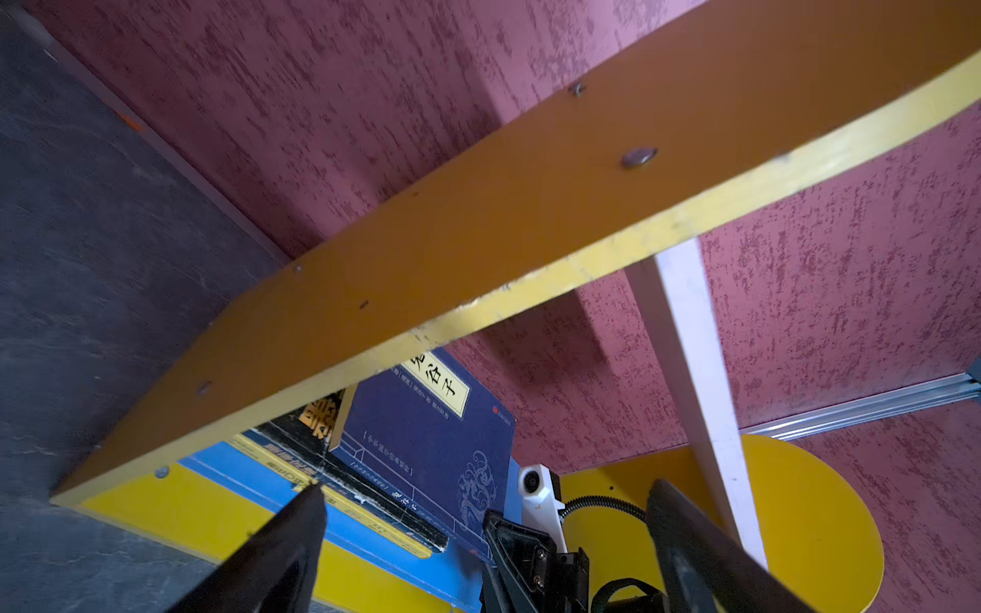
Seen from the wrist camera, if the gripper carried a box over to the black book @ (318,419), which way would the gripper move, left or right? Answer in JSON. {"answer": "left"}
To tap the navy book @ (424,424) on the edge farthest from the gripper, which edge should the gripper aim for, left or right as seen by the camera? Answer in JSON. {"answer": "left"}
